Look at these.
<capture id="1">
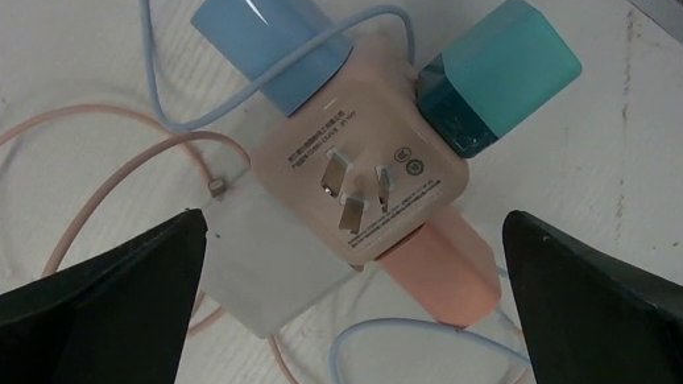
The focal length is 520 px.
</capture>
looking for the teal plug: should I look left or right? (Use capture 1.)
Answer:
right
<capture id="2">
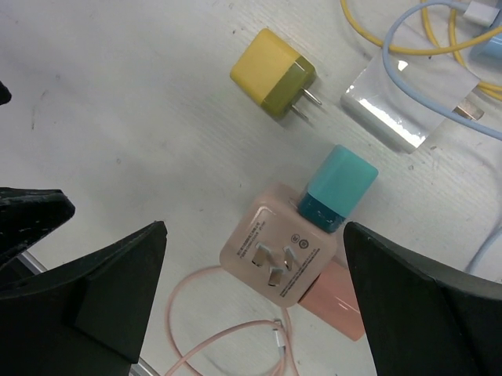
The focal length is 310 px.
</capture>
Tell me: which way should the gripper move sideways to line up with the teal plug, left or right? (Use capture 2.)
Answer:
right
